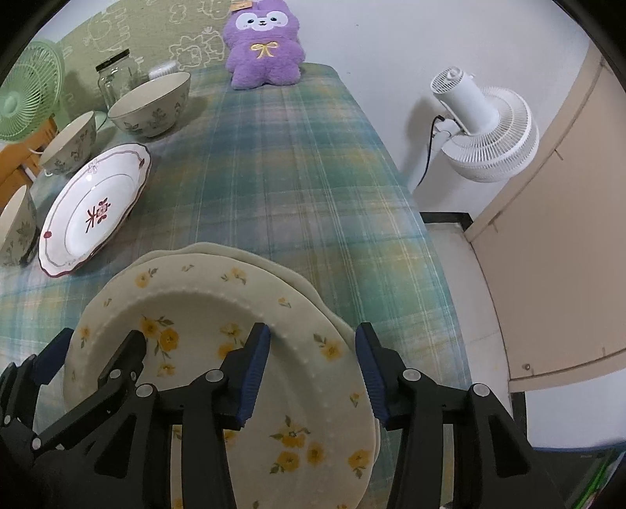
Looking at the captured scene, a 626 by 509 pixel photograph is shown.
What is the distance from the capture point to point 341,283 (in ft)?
0.585

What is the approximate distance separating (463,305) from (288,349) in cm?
111.7

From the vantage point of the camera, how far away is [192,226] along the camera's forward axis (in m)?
0.191

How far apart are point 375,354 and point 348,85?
0.614 m

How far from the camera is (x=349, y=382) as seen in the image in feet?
0.352

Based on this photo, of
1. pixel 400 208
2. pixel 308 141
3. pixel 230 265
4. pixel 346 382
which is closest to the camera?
pixel 346 382

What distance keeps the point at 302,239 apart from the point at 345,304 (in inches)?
2.44

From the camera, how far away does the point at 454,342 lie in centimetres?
16.2

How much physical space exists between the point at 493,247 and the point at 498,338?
0.450m

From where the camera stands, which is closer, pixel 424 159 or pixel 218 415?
pixel 218 415

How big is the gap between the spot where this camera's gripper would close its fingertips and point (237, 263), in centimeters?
5.8

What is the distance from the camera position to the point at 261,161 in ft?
0.755

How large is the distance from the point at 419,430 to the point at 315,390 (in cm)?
6.4

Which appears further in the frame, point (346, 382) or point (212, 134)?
point (212, 134)

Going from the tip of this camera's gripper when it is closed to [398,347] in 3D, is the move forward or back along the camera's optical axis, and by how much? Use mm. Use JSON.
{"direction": "forward", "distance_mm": 31}

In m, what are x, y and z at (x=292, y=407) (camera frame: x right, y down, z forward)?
(-0.010, 0.076, 0.117)

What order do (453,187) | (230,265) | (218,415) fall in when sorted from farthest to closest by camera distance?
(453,187) > (230,265) > (218,415)

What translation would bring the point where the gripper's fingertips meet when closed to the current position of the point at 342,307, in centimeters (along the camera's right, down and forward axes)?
(2.1, -0.9, 4.1)

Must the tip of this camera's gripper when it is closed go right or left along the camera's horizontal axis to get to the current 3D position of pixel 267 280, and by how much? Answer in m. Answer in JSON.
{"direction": "left", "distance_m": 0.024}

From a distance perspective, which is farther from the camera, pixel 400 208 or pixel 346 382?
pixel 400 208

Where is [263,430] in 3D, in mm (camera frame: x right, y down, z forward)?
(-29, 97, 120)

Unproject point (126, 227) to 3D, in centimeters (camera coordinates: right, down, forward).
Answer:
(-18.6, -4.2, 18.8)

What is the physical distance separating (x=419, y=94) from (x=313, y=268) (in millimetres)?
634

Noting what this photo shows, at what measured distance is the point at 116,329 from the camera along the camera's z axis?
0.111m

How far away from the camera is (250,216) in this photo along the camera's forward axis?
199mm

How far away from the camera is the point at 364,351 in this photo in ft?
0.326

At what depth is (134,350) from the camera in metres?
0.105
